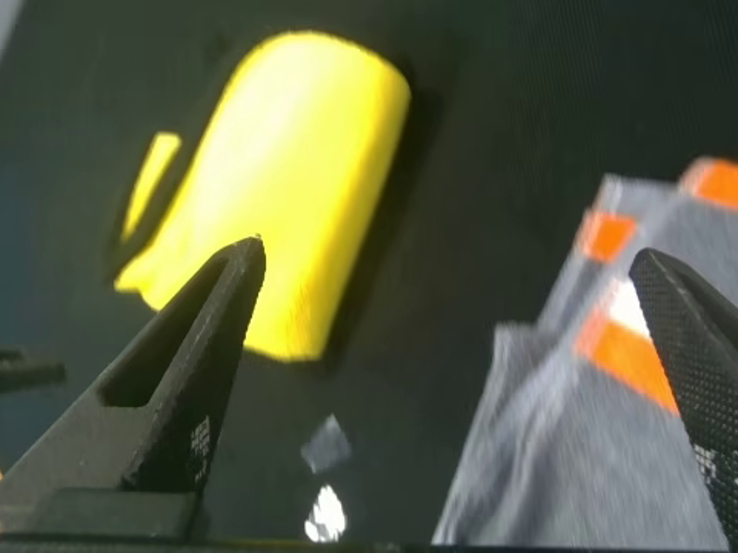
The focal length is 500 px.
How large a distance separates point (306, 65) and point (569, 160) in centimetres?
12.9

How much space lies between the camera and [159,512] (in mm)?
65

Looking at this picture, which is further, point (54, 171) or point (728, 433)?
point (54, 171)

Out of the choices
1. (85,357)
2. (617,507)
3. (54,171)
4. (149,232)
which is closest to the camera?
(617,507)

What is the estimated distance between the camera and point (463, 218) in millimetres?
237

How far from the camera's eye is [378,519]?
0.235 m

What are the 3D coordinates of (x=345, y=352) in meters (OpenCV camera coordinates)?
(-0.012, 0.039, 0.260)

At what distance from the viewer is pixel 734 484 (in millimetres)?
79

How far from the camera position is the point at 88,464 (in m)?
0.071

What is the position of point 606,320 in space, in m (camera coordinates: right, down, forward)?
(0.094, 0.017, 0.190)

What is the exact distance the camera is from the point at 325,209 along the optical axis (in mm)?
234

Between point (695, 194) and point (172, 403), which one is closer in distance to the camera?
point (172, 403)

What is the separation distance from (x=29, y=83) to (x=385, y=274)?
0.449 m

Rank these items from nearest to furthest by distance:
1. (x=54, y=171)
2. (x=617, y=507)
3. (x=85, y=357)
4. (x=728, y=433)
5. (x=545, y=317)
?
1. (x=728, y=433)
2. (x=617, y=507)
3. (x=545, y=317)
4. (x=85, y=357)
5. (x=54, y=171)

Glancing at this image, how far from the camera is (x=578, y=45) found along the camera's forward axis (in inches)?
8.76

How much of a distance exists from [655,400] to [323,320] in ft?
0.490

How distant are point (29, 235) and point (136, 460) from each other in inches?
18.37

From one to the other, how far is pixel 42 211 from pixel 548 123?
42.7cm

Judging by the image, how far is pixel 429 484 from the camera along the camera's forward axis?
224mm

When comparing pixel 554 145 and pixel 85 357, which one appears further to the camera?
pixel 85 357

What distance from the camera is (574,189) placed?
0.212 m

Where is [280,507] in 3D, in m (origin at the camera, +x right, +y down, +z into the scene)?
(-0.046, 0.123, 0.266)
